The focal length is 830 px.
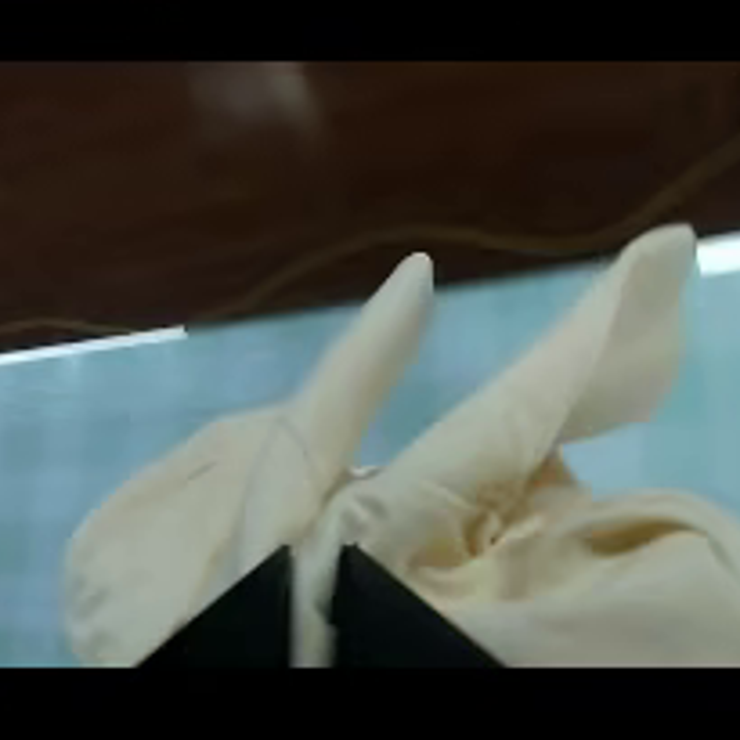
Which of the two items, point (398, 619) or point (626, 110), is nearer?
point (398, 619)

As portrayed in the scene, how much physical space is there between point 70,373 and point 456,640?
57.9cm

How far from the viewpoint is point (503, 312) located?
1.855ft

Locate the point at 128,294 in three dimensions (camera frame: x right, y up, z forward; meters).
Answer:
(-0.198, 0.062, 0.670)

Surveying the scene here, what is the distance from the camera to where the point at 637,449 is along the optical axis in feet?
1.661

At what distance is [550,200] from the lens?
0.567 meters

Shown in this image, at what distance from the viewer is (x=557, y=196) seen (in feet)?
1.852

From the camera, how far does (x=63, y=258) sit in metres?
0.696

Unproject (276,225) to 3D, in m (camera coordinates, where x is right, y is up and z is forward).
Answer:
(-0.072, 0.111, 0.636)

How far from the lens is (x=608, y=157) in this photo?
0.551m

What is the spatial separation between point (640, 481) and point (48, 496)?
16.56 inches

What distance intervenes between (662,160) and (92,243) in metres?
0.443

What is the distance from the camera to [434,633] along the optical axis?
0.469 feet

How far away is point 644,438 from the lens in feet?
1.667

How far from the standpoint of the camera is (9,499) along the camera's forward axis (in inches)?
24.50

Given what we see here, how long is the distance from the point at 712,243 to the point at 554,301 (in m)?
0.101

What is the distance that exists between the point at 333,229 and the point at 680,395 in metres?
0.267

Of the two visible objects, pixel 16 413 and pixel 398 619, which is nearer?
pixel 398 619

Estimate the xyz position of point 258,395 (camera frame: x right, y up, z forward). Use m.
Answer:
(-0.081, -0.018, 0.597)

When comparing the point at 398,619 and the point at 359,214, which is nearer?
the point at 398,619
